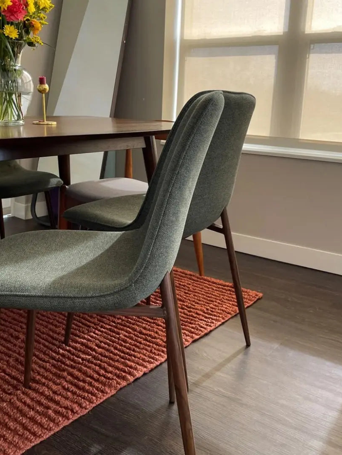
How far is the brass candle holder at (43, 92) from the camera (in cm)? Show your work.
Edge pixels: (44, 76), (39, 125)
Actual size ≈ 16.9 cm
Size in the image = √((44 - 39)² + (125 - 76)²) = 49 px
Focal length ≈ 480 px
Distance from the camera = focal length × actual size / size in the image = 480 × 16.9 / 49 = 165.6 cm
